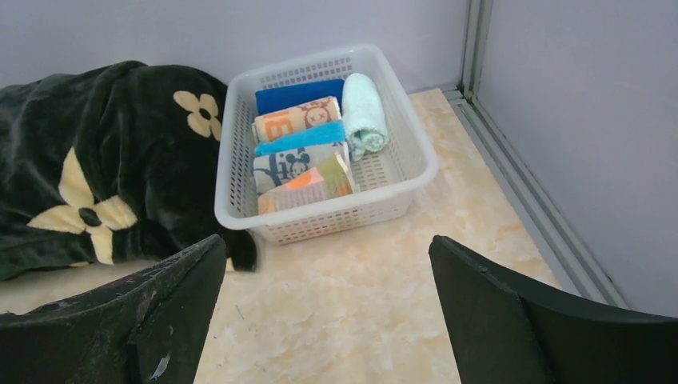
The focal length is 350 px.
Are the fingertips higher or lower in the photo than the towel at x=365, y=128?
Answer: lower
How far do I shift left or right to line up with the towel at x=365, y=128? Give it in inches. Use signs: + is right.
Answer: 1.7
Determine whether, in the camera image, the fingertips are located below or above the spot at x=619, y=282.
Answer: above
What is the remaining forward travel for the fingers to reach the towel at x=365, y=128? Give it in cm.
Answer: 32.1
